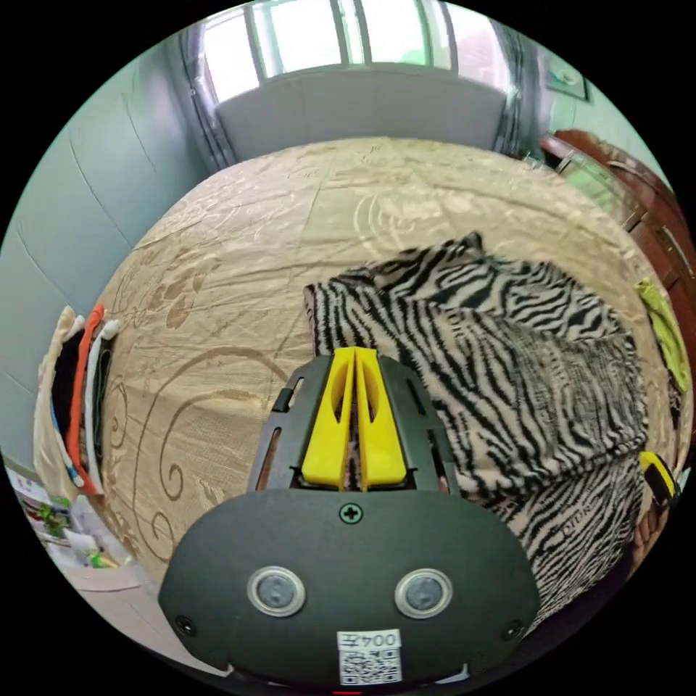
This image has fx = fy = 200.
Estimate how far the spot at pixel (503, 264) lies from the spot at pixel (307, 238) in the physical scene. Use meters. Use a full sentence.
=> The spot at pixel (307, 238) and the spot at pixel (503, 264) are 0.357 meters apart.
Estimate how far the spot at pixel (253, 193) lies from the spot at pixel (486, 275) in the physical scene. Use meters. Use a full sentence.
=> The spot at pixel (486, 275) and the spot at pixel (253, 193) are 0.732 meters apart.
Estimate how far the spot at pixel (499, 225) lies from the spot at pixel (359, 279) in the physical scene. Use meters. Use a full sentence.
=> The spot at pixel (359, 279) and the spot at pixel (499, 225) are 0.401 meters apart.
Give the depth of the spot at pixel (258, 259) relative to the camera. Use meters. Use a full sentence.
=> The spot at pixel (258, 259) appears at a camera distance of 0.339 meters.
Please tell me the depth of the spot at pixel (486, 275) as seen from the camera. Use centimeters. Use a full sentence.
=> In camera coordinates, the spot at pixel (486, 275) has a depth of 26.3 centimeters.
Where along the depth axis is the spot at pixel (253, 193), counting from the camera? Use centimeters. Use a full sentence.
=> The depth of the spot at pixel (253, 193) is 52.0 centimeters.
